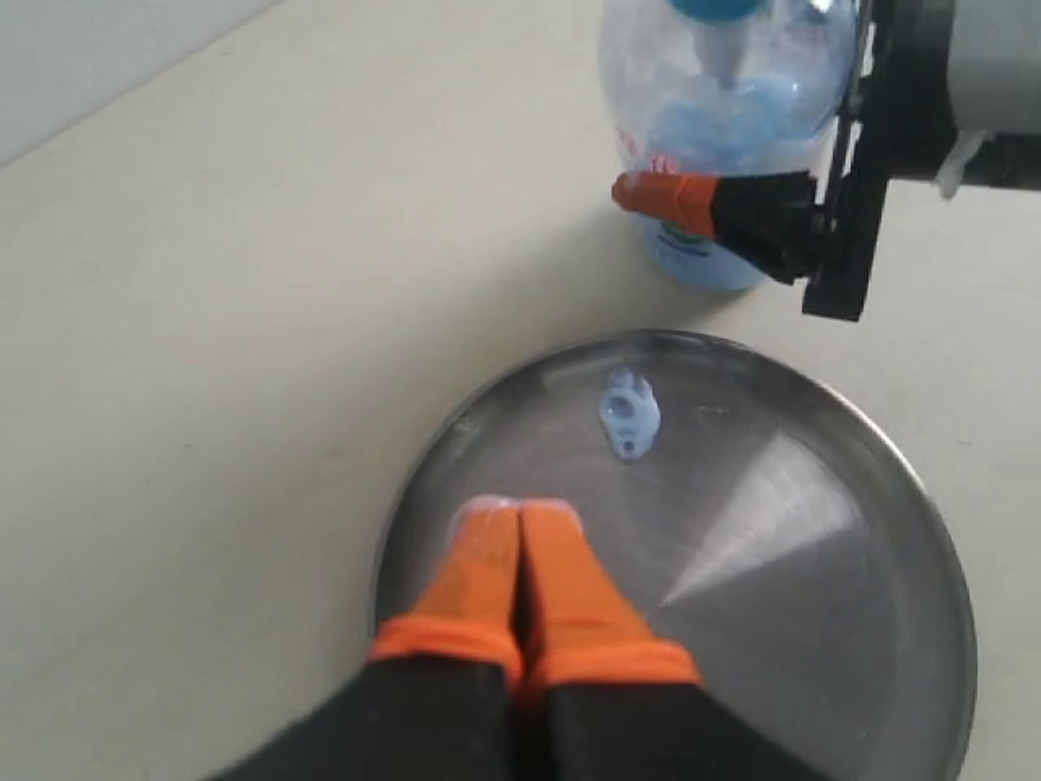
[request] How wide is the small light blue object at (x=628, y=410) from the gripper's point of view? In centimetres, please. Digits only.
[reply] 2.9
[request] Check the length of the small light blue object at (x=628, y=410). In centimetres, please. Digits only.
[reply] 4.3
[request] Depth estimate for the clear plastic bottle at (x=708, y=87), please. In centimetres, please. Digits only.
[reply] 26.6
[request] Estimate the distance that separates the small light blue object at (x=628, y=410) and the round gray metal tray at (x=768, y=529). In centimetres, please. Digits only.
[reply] 8.5
